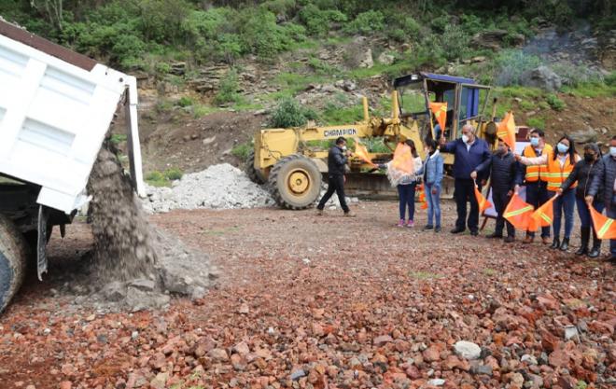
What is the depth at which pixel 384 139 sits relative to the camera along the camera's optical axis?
12.1 metres

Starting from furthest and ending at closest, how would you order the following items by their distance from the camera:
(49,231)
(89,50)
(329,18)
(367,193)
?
(329,18) > (89,50) > (367,193) > (49,231)

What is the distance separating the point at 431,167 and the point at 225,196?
5157 millimetres

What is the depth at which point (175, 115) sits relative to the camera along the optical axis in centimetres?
1842

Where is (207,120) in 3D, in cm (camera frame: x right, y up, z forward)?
(-342, 251, 1731)

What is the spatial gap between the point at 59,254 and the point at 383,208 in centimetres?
670

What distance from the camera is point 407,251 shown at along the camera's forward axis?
6051 mm

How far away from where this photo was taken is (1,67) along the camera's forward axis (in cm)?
377

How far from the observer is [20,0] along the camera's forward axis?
79.8 feet

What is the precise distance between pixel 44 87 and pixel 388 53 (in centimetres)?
2130

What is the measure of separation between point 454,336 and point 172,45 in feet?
70.0

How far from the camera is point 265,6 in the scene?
25.2 m

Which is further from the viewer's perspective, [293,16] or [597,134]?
[293,16]

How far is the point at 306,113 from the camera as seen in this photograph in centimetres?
1644

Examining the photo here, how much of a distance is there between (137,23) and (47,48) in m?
20.1

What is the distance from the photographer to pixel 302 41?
24125 millimetres

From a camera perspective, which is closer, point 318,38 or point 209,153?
point 209,153

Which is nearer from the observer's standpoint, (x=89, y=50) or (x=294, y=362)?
(x=294, y=362)

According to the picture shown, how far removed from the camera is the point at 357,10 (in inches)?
1057

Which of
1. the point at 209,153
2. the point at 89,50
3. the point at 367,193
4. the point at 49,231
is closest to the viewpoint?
the point at 49,231

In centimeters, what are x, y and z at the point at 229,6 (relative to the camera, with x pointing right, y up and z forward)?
(-401, 954, 2586)

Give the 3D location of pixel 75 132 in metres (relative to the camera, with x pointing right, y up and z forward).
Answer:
(-1.74, 0.46, 3.79)

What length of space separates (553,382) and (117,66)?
849 inches
